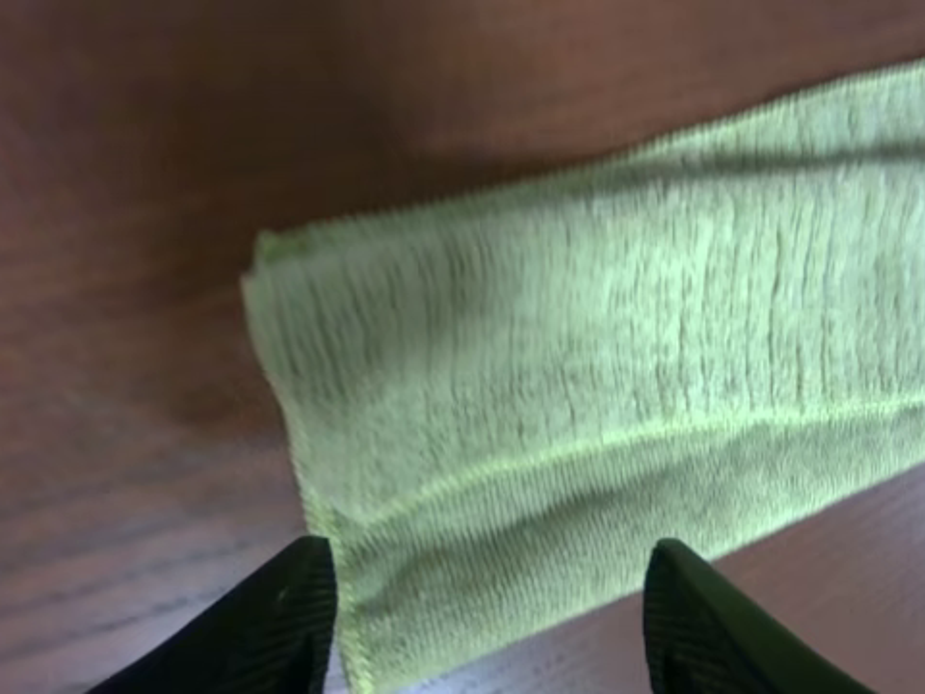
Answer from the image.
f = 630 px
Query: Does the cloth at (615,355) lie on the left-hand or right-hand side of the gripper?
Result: right
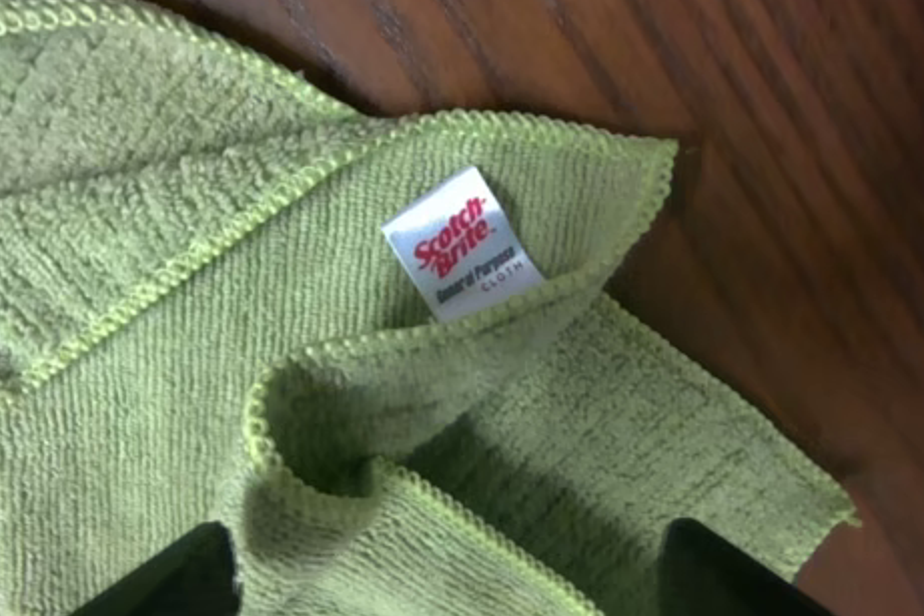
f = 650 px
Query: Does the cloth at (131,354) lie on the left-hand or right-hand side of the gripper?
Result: left
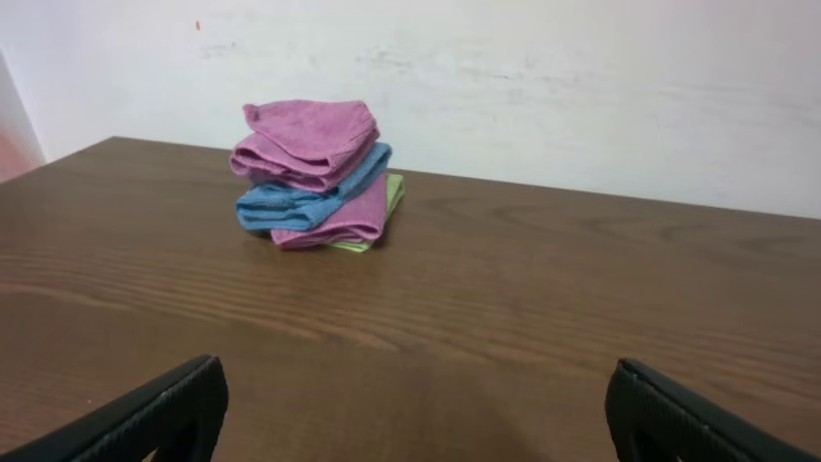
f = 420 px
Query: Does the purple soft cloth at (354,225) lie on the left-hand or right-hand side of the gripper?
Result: left
